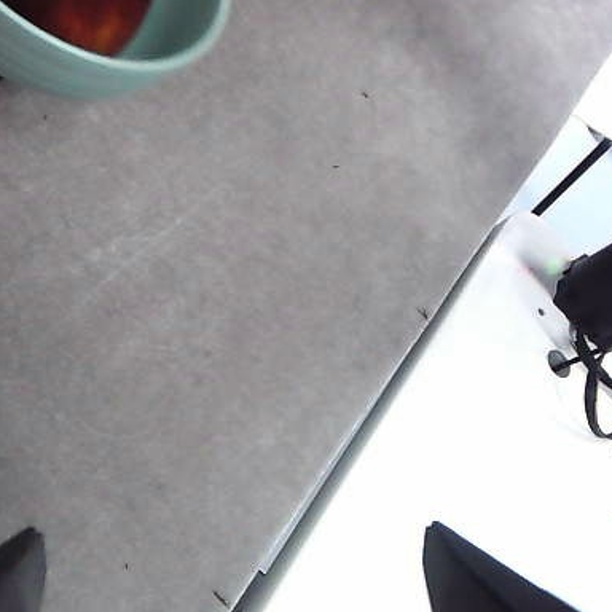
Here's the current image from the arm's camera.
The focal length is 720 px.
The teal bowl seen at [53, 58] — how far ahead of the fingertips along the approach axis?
About 19.4 centimeters
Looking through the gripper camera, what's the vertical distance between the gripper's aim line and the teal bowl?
Up: 8.6 centimeters
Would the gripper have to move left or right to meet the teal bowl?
Left
